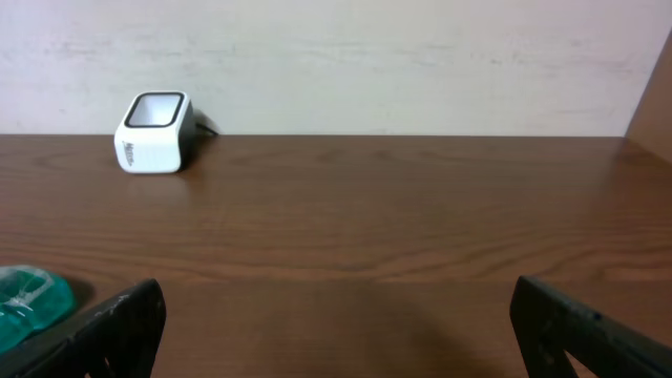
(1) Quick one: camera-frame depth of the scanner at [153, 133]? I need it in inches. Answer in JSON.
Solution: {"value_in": 18.0}
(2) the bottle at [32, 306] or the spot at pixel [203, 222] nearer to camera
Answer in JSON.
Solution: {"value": "bottle at [32, 306]"}
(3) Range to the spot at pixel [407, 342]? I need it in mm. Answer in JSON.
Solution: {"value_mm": 263}
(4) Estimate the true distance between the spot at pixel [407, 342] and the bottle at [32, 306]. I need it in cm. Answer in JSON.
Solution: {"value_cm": 28.3}
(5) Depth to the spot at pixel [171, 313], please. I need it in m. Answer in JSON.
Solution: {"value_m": 0.283}
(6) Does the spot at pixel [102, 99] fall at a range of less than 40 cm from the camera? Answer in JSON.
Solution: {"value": false}
